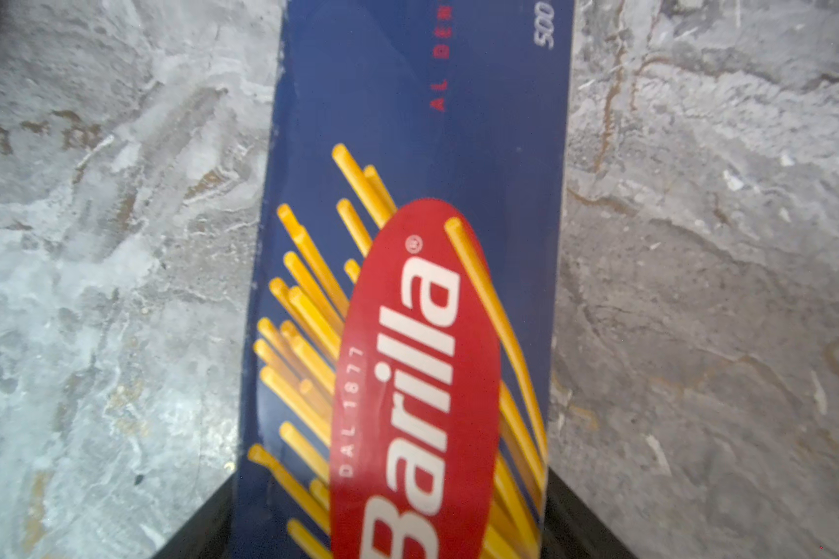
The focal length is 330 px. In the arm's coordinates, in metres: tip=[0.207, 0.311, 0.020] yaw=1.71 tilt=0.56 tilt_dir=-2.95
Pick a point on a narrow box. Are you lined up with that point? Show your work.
Narrow box: pixel (397, 205)
Where the gripper would land: (383, 477)
Offset right in the image ≈ 0.004 m
Offset up in the image ≈ 0.065 m
Image right, in the arm's axes = (cos(yaw), sin(yaw)) = (cos(1.71), sin(1.71)) = (-0.139, 0.990)
Image up, in the arm's axes = (-sin(yaw), cos(yaw)) = (-0.990, -0.139)
Move = offset right * image right + offset up * image up = 0.004 * (-0.139, 0.990) + 0.065 * (-0.990, -0.139) = (-0.065, -0.005) m
New position = tip + move = (0.207, 0.311) + (-0.065, -0.005) = (0.142, 0.306) m
Length of the move = sqrt((-0.065)^2 + (-0.005)^2) = 0.065 m
Lined up (within 0.02 m)? 0.065 >= 0.02, so no
